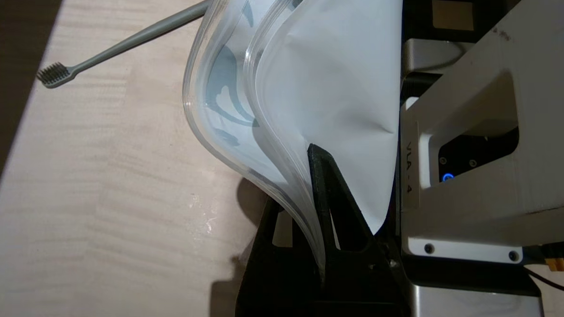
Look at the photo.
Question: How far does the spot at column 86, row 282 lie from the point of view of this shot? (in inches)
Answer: 8.8 in

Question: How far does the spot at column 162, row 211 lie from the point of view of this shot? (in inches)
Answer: 9.5 in

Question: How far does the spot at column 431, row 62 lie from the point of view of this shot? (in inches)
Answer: 15.7 in

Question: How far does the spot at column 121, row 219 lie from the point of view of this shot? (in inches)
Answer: 9.3 in

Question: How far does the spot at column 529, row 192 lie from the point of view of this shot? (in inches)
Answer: 7.2 in

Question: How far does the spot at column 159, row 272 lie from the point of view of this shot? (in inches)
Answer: 9.0 in

